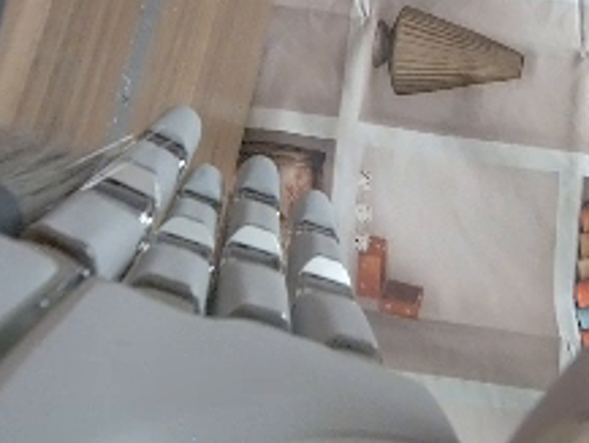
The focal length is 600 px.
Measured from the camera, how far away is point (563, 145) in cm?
52.2

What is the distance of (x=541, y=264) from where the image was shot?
51.4 cm

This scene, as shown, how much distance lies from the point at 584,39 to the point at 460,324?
0.268 metres

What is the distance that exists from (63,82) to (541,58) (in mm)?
454

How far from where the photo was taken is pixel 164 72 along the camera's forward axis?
29.5 centimetres

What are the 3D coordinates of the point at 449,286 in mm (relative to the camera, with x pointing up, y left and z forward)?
(-51, -135, 516)

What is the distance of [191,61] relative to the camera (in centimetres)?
33.5

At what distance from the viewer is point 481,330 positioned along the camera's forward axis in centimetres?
51.1

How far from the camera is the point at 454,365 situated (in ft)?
1.672

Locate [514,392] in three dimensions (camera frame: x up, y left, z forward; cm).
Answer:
(-13.2, -18.7, 50.6)

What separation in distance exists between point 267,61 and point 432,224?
0.201m

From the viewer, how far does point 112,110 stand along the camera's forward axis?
0.248 m

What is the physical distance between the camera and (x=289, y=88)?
0.540 metres

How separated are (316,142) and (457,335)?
196 millimetres

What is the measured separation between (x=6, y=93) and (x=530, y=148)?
1.494 ft

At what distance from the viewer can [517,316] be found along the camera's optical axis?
51.1 centimetres

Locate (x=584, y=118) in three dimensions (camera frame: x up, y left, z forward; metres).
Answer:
(0.087, -0.264, 0.522)

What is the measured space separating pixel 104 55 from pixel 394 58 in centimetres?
35.7
